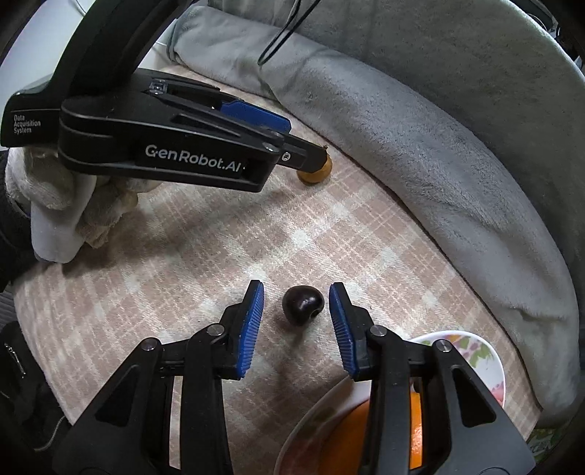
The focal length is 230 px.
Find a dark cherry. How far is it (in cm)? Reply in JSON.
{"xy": [302, 304], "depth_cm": 12.0}
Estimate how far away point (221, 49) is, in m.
0.208
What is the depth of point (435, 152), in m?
0.133
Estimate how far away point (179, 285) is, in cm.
13.4
